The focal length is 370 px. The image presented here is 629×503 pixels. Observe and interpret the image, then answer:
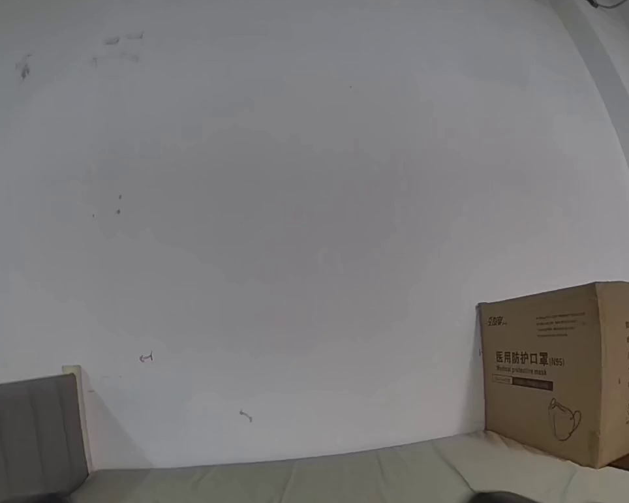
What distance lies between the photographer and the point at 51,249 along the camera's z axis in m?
1.18

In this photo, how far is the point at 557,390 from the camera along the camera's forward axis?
3.026 ft

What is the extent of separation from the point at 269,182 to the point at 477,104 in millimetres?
1094

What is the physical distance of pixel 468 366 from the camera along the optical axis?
1.33 meters

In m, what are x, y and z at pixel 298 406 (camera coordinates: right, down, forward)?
(-0.048, 0.526, 1.185)

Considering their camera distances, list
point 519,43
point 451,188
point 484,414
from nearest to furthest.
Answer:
point 484,414, point 451,188, point 519,43

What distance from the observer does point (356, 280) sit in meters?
1.33

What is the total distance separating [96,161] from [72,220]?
0.852 feet

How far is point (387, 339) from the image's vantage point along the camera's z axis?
51.09 inches

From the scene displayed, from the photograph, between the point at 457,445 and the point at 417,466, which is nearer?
the point at 417,466

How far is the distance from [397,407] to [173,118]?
140.8cm

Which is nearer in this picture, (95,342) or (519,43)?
(95,342)

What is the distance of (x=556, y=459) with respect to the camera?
817 millimetres

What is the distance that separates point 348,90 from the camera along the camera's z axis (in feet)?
5.03

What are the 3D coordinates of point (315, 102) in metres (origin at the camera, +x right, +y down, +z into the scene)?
(0.017, -0.626, 1.493)

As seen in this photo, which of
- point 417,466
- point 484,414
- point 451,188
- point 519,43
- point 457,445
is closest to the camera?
point 417,466

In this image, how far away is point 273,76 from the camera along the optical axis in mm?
1498

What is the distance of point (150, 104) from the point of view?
1388 mm

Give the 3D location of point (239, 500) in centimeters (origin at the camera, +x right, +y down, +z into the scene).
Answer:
(-17.8, 62.4, 77.6)

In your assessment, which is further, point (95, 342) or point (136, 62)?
point (136, 62)

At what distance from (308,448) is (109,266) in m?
0.97

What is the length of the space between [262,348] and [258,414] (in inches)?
9.09

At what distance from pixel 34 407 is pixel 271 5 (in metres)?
1.94
